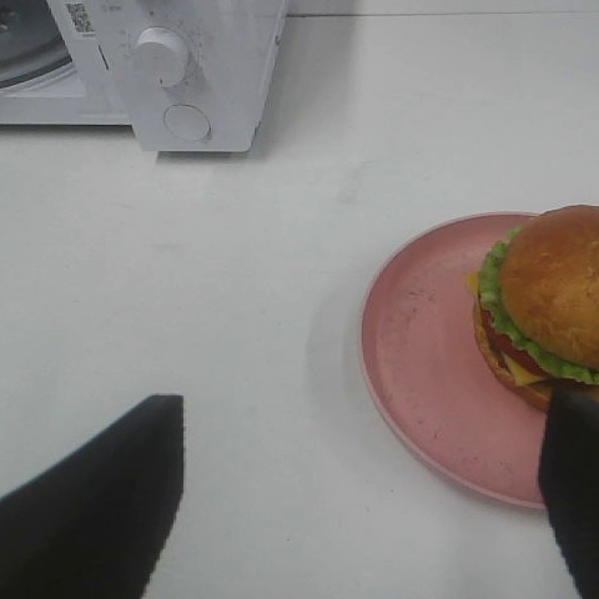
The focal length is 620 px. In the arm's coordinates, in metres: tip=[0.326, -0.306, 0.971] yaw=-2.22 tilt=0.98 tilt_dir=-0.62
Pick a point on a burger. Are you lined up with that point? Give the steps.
Burger: at (594, 293)
Spot straight below the gripper: below the image
Gap right in the image ≈ 0.113 m
Gap up in the image ≈ 0.127 m
Image right, in the arm's axes = (cos(yaw), sin(yaw)) = (cos(-2.22), sin(-2.22)) = (-0.605, -0.797)
Image up, in the arm's axes = (-sin(yaw), cos(yaw)) = (0.797, -0.605)
Move = gap right · image right + gap up · image up = 0.113 · (-0.605, -0.797) + 0.127 · (0.797, -0.605) = (0.033, -0.167) m
Target = tip + move = (0.326, -0.306) + (0.033, -0.167) = (0.359, -0.473) m
Length of the move = √(0.033² + (-0.167)²) = 0.170 m
Lined up (within 0.02 m)? 0.170 ≥ 0.02, so no
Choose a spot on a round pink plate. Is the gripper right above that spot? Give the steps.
Round pink plate: at (426, 362)
Spot straight below the gripper: below the image
Gap right in the image ≈ 0.037 m
Gap up in the image ≈ 0.137 m
Image right, in the arm's axes = (cos(yaw), sin(yaw)) = (cos(-2.22), sin(-2.22)) = (-0.605, -0.797)
Image up, in the arm's axes = (-sin(yaw), cos(yaw)) = (0.797, -0.605)
Move = gap right · image right + gap up · image up = 0.037 · (-0.605, -0.797) + 0.137 · (0.797, -0.605) = (0.087, -0.112) m
Target = tip + move = (0.326, -0.306) + (0.087, -0.112) = (0.413, -0.418) m
Length of the move = √(0.087² + (-0.112)²) = 0.142 m
Lined up (within 0.02 m)? 0.142 ≥ 0.02, so no
